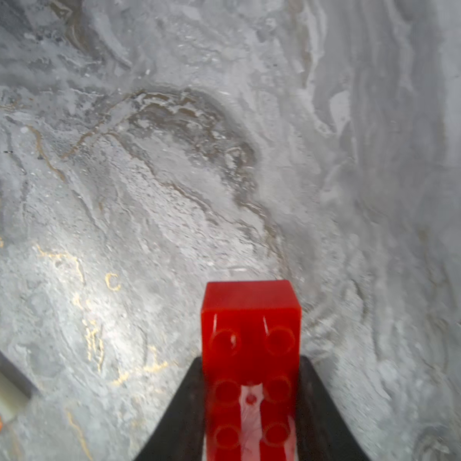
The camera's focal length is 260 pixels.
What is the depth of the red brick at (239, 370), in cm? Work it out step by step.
Real size ≈ 3.0 cm
Edges: (203, 370), (299, 370)
Size in pixels = 299 − 203 = 96 px
Depth = focal length × real size ÷ size in pixels = 260 × 3.0 ÷ 96 = 8.1 cm
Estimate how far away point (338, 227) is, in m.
0.231
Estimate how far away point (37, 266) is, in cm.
19.3
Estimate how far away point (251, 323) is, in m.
0.079
